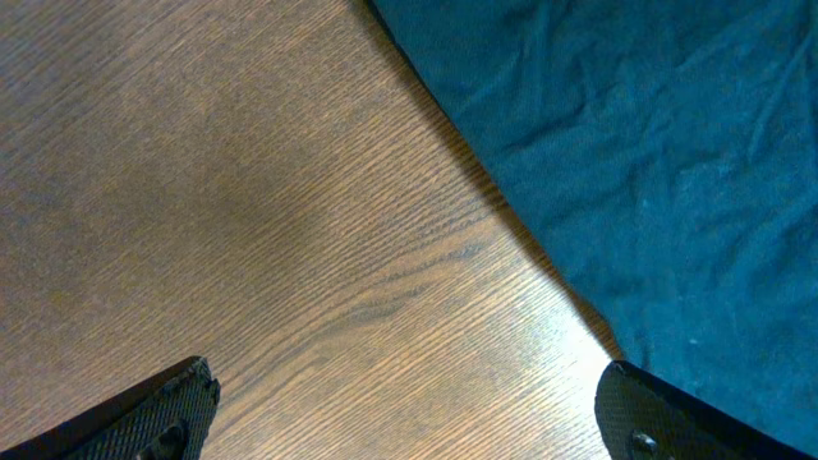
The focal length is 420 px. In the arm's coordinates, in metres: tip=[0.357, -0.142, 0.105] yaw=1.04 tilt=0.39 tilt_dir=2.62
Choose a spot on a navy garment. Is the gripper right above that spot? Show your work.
Navy garment: at (629, 106)
Going straight down, the gripper lands at: (407, 289)
Gap right in the picture ~ 0.099 m
Gap up in the picture ~ 0.087 m
Picture right, in the arm's axes = (cos(yaw), sin(yaw)) = (cos(1.04), sin(1.04)) = (0.506, 0.862)
Picture up, in the arm's axes = (-sin(yaw), cos(yaw)) = (-0.862, 0.506)
Move = gap right * picture right + gap up * picture up = 0.099 * (0.506, 0.862) + 0.087 * (-0.862, 0.506) = (-0.025, 0.129) m
New position = tip + move = (0.357, -0.142) + (-0.025, 0.129) = (0.332, -0.013) m
Length of the move = sqrt((-0.025)**2 + 0.129**2) = 0.131 m
Lined up (within 0.02 m)? 0.131 >= 0.02, so no
